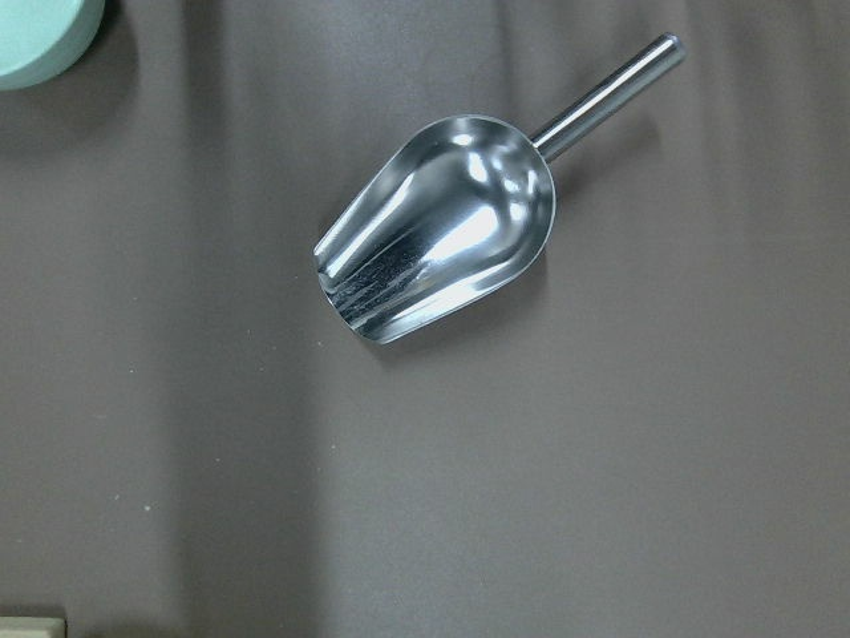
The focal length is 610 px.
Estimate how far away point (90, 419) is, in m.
0.37
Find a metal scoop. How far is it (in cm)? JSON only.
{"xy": [456, 215], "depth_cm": 35.6}
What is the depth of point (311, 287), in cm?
37.7
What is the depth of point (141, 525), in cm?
37.2
